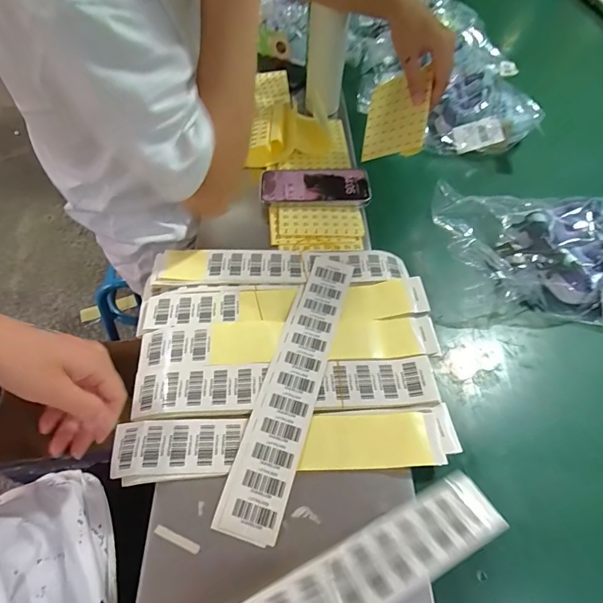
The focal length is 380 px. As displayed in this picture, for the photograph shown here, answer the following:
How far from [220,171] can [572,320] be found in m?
0.512

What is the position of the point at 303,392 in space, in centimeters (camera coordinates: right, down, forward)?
(0.2, 9.5, 39.0)

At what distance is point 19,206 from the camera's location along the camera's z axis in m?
1.499

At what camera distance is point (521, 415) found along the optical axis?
434 millimetres

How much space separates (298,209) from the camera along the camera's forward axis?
1.793 ft

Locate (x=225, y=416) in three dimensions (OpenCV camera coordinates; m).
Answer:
(-0.077, 0.117, 0.378)

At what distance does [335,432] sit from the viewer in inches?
14.64

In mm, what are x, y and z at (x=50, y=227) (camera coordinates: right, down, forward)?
(-961, -280, 1430)

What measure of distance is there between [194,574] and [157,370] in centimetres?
25.5

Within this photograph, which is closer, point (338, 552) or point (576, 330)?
point (338, 552)

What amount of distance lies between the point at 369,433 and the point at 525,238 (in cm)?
36.6

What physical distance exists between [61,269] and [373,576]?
1.412 metres

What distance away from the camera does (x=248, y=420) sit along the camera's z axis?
376mm

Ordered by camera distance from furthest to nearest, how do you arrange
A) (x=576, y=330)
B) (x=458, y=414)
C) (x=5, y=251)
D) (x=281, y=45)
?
(x=5, y=251) → (x=281, y=45) → (x=576, y=330) → (x=458, y=414)

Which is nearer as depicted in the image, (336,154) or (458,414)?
(458,414)

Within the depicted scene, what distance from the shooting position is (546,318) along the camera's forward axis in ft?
1.661

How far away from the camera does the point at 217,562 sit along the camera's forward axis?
0.449 meters

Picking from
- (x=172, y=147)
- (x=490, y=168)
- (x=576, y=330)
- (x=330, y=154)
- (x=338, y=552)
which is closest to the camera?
(x=338, y=552)

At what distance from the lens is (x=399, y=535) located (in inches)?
12.72

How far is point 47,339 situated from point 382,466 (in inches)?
12.40

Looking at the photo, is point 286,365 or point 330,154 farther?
point 330,154

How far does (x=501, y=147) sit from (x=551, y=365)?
1.387 feet

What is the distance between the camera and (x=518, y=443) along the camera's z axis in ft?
1.377
